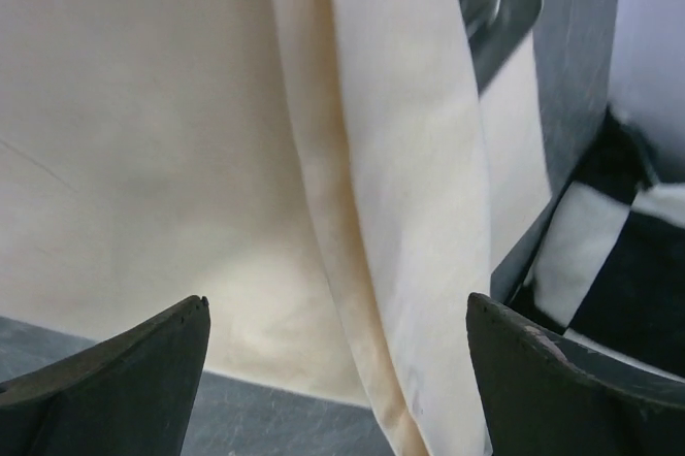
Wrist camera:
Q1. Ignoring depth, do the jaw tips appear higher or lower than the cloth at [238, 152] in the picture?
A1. Lower.

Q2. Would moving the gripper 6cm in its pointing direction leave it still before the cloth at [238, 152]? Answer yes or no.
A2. Yes.

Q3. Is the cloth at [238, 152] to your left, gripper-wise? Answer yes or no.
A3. Yes.

